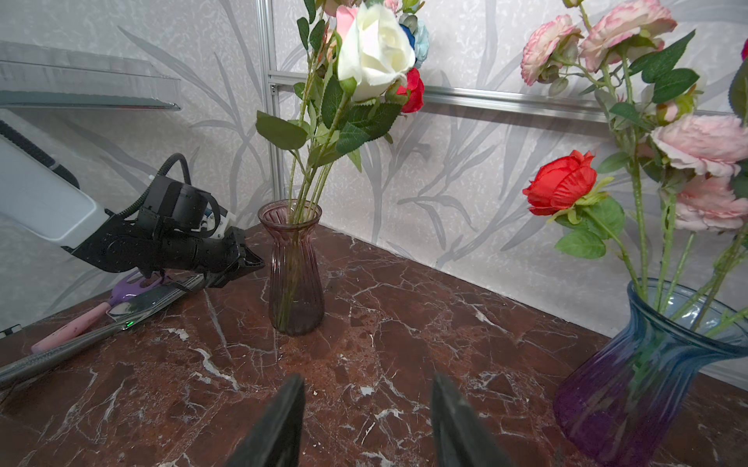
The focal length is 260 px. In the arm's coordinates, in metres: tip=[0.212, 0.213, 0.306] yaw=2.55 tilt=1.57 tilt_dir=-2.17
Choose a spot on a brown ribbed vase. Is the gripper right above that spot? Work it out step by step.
Brown ribbed vase: pixel (296, 274)
Spot straight below the gripper: below the image
Error right in the image ≈ -0.101 m
Error up in the image ≈ 0.302 m
Image right, in the arm's axes = (cos(yaw), sin(yaw)) = (cos(2.55), sin(2.55)) = (-0.830, 0.558)
Image up, in the arm's axes = (-sin(yaw), cos(yaw)) = (-0.558, -0.830)
Move = error right × image right + error up × image up = -0.101 × (-0.830, 0.558) + 0.302 × (-0.558, -0.830) = (-0.085, -0.307) m
Goal = tip + move = (0.212, 0.213) + (-0.085, -0.307) = (0.127, -0.094) m
Distance to move = √((-0.085)² + (-0.307)²) = 0.319 m
Lined up (within 0.02 m)? 0.319 ≥ 0.02, so no
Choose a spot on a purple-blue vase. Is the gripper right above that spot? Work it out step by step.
Purple-blue vase: pixel (648, 388)
Spot straight below the gripper: below the image
Error right in the image ≈ 0.329 m
Error up in the image ≈ 0.125 m
Image right, in the arm's axes = (cos(yaw), sin(yaw)) = (cos(2.55), sin(2.55)) = (-0.830, 0.558)
Image up, in the arm's axes = (-sin(yaw), cos(yaw)) = (-0.558, -0.830)
Move = error right × image right + error up × image up = 0.329 × (-0.830, 0.558) + 0.125 × (-0.558, -0.830) = (-0.343, 0.080) m
Goal = tip + move = (0.212, 0.213) + (-0.343, 0.080) = (-0.131, 0.293) m
Distance to move = √((-0.343)² + 0.080²) = 0.352 m
Lined up (within 0.02 m)? 0.352 ≥ 0.02, so no
